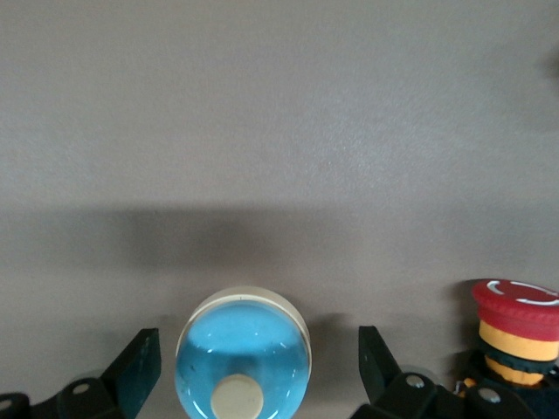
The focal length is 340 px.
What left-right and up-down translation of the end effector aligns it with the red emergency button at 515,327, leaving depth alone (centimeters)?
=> Right 10.5 centimetres, then up 1.6 centimetres
